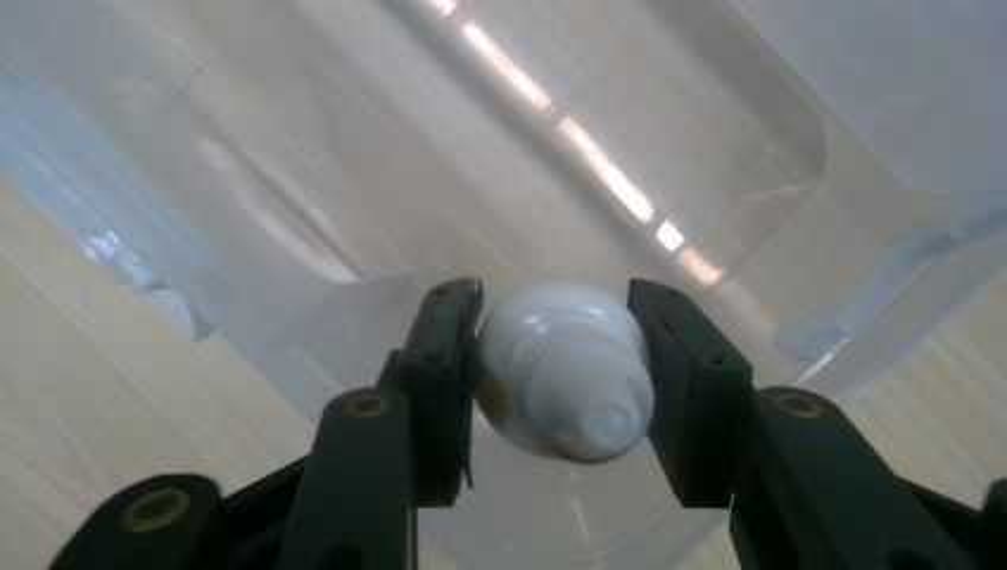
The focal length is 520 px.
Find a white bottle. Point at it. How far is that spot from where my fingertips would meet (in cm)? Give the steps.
Where the fingertips would meet: at (543, 314), depth: about 11.2 cm
White bottle: at (564, 390), depth: about 7.3 cm
Ahead = object depth - fingertip depth = 7.3 - 11.2 = -3.9 cm
Right of the fingertips: about 0.0 cm
Down from the fingertips: about 0.8 cm
Distance = sqrt(ahead^2 + right^2 + down^2) = sqrt((-3.9)^2 + 0.0^2 + 0.8^2) = 4.0 cm
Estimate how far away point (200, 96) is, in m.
0.213
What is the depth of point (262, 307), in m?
0.220
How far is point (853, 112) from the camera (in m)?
0.208
